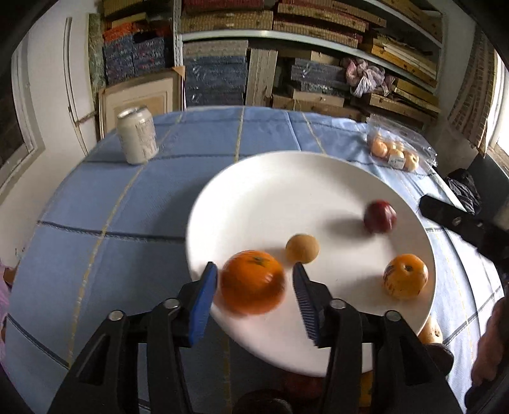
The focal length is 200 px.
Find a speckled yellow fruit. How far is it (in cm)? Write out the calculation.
Location: (303, 247)
Edges: (285, 246), (319, 250)
Size in pixels = sqrt((319 - 285)^2 + (250 - 246)^2) = 34 px
True size ≈ 2.9 cm
Distance = focal length * true size / size in pixels = 200 * 2.9 / 34 = 17.1 cm
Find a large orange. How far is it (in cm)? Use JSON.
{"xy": [251, 281], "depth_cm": 11.5}
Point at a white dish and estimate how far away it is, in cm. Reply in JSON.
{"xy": [269, 197], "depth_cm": 22.6}
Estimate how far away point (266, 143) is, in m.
0.34
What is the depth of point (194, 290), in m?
0.09
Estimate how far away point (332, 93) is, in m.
1.01
